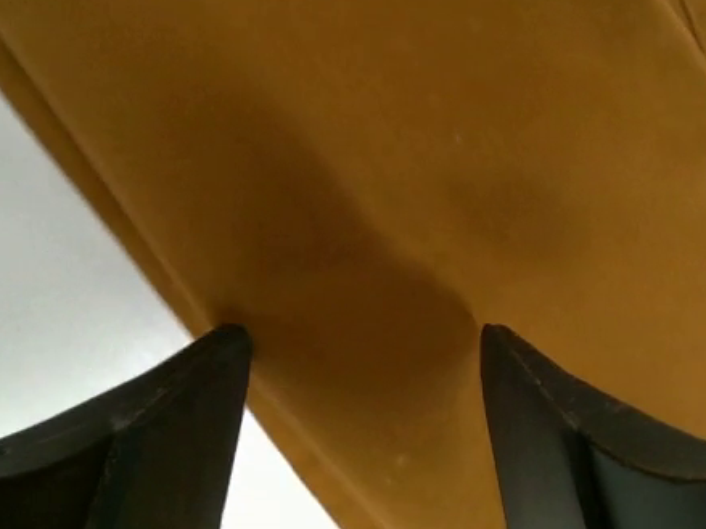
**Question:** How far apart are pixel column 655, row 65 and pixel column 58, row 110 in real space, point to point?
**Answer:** 15.5cm

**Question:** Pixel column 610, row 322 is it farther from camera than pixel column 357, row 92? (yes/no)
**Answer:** yes

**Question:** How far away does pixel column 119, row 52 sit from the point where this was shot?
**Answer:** 14.8cm

